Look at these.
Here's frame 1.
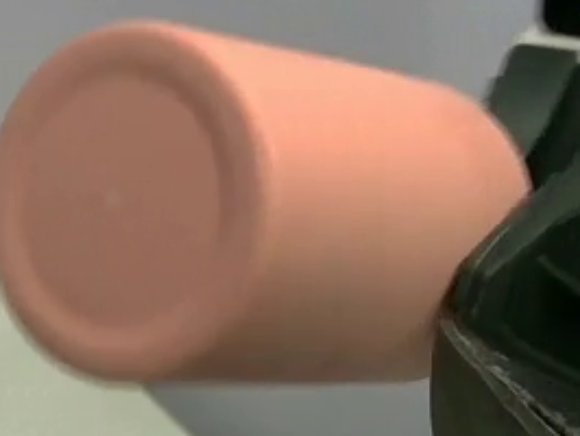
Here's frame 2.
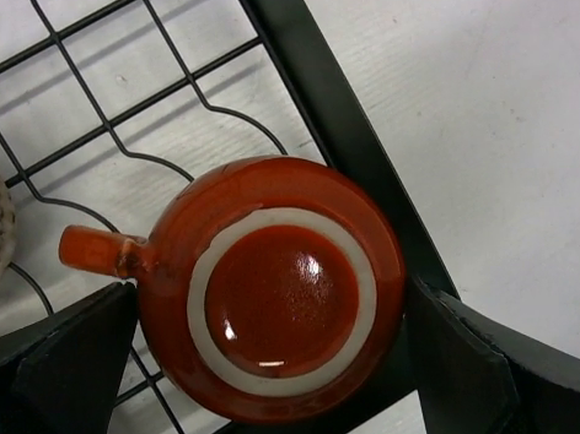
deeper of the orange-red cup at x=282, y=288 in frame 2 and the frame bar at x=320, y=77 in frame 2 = The frame bar
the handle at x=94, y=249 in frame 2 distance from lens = 132 mm
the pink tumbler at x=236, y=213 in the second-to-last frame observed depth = 146 mm
